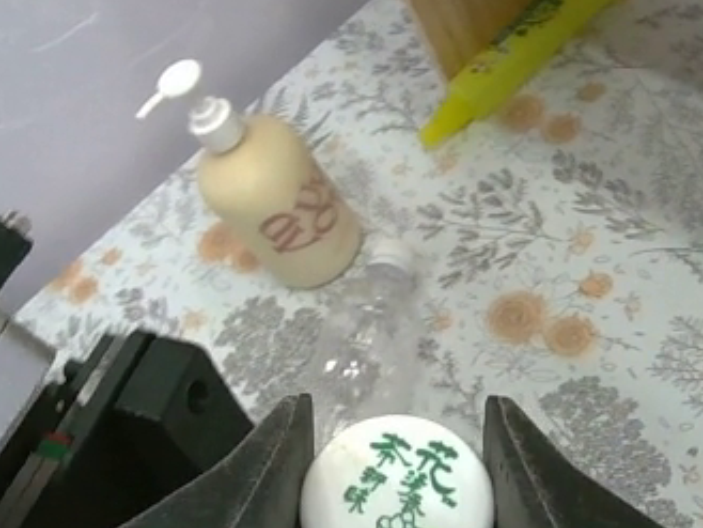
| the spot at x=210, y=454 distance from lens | 19.3 centimetres |
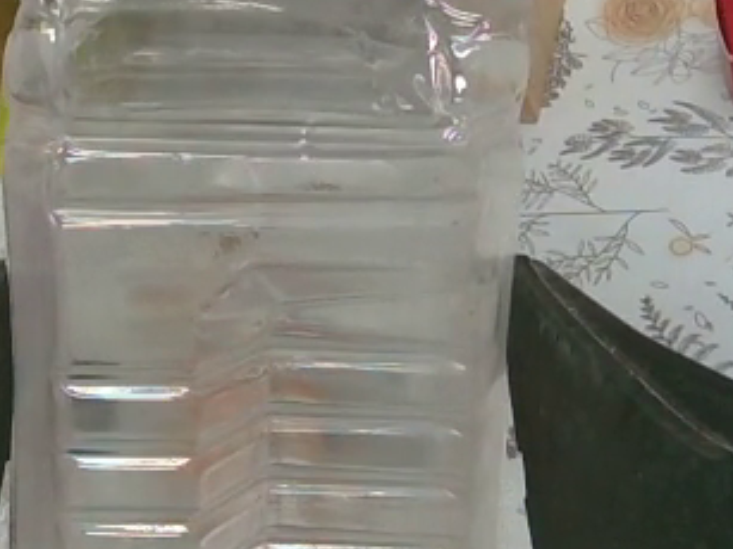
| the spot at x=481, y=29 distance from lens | 13.0 centimetres |
